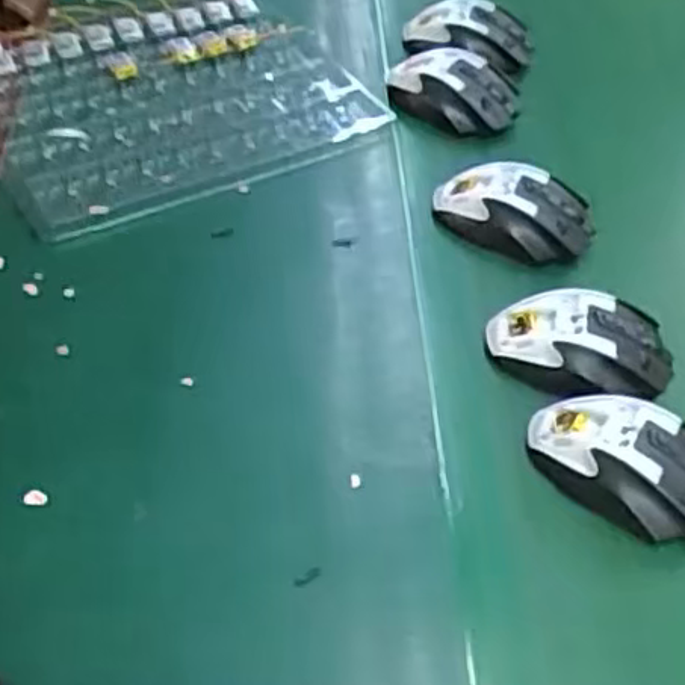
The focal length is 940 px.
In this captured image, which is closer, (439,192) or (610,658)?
(439,192)

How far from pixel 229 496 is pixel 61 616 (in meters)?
0.106

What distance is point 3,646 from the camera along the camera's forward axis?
44.4cm

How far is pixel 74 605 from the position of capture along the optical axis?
462 mm

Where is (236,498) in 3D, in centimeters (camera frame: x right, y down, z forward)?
(-5.8, 8.5, 51.2)

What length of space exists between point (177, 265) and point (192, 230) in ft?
0.113

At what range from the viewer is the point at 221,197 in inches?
26.90

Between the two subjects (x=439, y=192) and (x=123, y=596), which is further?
(x=439, y=192)

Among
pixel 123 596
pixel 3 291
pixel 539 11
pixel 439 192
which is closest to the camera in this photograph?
pixel 123 596

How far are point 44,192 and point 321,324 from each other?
0.232 m

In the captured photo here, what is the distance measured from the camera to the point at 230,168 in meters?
0.710

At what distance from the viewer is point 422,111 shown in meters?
0.813

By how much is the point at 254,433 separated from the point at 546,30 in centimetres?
96.1

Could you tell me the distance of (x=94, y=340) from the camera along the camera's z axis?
576 millimetres

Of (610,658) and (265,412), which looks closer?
(265,412)

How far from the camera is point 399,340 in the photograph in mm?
624

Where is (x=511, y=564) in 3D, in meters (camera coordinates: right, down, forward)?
(0.101, 0.132, 0.563)

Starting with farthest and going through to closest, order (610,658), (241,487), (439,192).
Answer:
(610,658) > (439,192) > (241,487)

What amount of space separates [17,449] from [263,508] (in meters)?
0.145

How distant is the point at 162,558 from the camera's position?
485 millimetres

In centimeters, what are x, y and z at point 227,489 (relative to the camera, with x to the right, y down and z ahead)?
(-6.3, 8.1, 51.6)

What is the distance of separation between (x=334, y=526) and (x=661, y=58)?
3.129ft

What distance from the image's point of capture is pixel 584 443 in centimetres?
55.4
